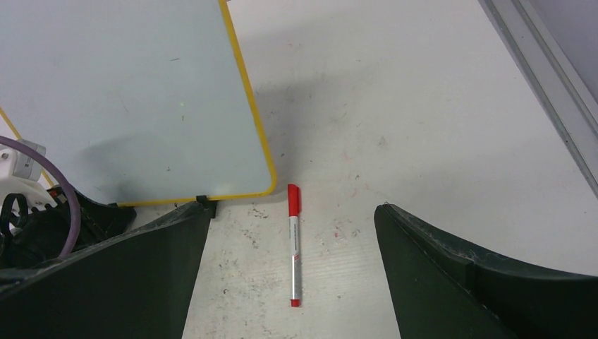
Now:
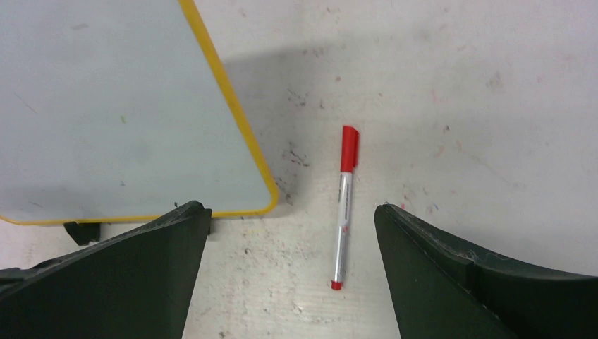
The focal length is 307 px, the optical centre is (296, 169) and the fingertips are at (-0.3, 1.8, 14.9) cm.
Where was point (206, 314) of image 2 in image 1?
out of view
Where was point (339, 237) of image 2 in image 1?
[292, 263]
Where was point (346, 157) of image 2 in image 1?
[292, 207]
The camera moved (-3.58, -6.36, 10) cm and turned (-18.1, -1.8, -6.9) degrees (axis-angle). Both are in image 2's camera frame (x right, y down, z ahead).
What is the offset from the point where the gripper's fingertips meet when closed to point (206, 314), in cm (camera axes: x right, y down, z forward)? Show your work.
In image 1: out of view, so can't triangulate
Depth by eye ≈ 29.6 cm
Right of the camera ≈ -8.7 cm
Down from the camera ≈ 14.2 cm
Offset = (right, down, depth) − fingertips = (-8.7, 14.2, 29.6) − (-0.3, 1.8, 14.9) = (-8.4, 12.4, 14.7) cm
Would the fingertips close on that exact spot? no
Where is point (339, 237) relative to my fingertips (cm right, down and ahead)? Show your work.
In image 1: (292, 263)
Lens distortion: small
Corrected for the turn = (292, 263) rotated by (18.1, 1.8, 6.9) degrees = (297, 163)
Parallax in y = 163 − 237 = -74 px
Pixels from centre = 163 − 169 = -6 px
Depth = (focal length × move down − pixels from centre × move ahead) ÷ parallax = (307 × (-6.36) − (-6) × 10) ÷ (-74) = (-1952.52 − (-60)) ÷ (-74) = -1892.52 ÷ (-74) = 25.6 cm
Right of the camera = (x − centre x) × depth ÷ focal length = (339 − 296) × 25.6 ÷ 307 = 3.6 cm
Down from the camera = (y − centre y) × depth ÷ focal length = (237 − 169) × 25.6 ÷ 307 = 5.7 cm
Offset = (right, down, depth) − fingertips = (3.6, 5.7, 25.6) − (-0.3, 1.8, 14.9) = (3.9, 3.9, 10.7) cm
Would the fingertips close on that exact spot? no
